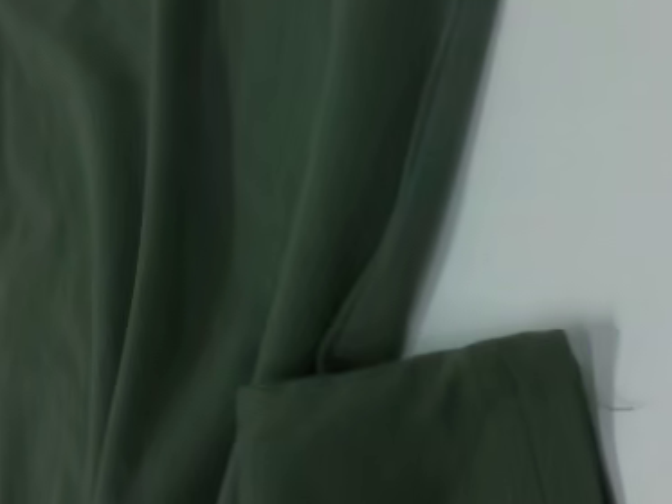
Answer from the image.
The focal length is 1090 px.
(1) So how far away from us is the spot at pixel [47, 425] in this picture?
1) 345 mm 2) 863 mm 3) 546 mm 4) 218 mm
Solution: 1
(2) Report the depth value at the spot at pixel [424, 177].
1) 83 mm 2) 180 mm 3) 265 mm 4) 122 mm
Solution: 3
(3) Is the spot at pixel [427, 369] set back farther from the camera than the spot at pixel [45, 486]?
1) No 2) Yes
Solution: 1
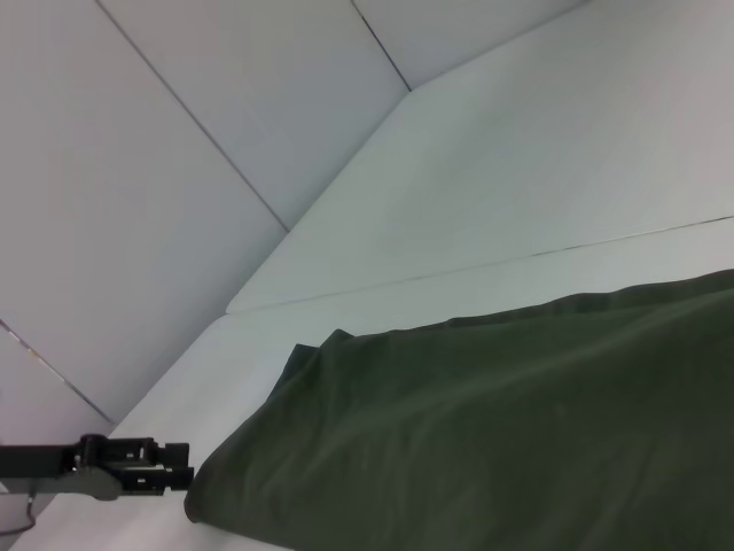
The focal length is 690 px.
(4) So how far away from us is the spot at pixel [17, 203] in this picture?
1) 440 mm 2) 1891 mm 3) 913 mm 4) 213 mm
Solution: 3
(5) Report the depth value at the spot at pixel [536, 266].
1) 278 mm 2) 1128 mm 3) 560 mm
Solution: 3
(6) Is the spot at pixel [56, 409] set back farther from the camera than the spot at pixel [621, 397]?
1) Yes 2) No
Solution: 1
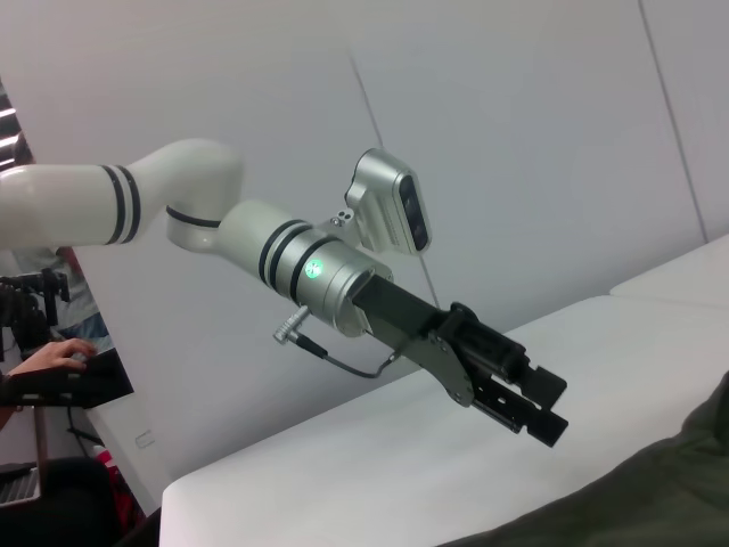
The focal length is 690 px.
(7) So how far away from us is the spot at pixel [133, 148] in this picture?
1) 830 mm 2) 483 mm
Solution: 1
(8) Report the depth value at the spot at pixel [531, 150].
1) 430 mm 2) 2056 mm 3) 197 mm 4) 940 mm
Solution: 4
(9) Is the spot at pixel [207, 527] set back farther from the camera than the spot at pixel [592, 530]?
1) Yes 2) No
Solution: 1
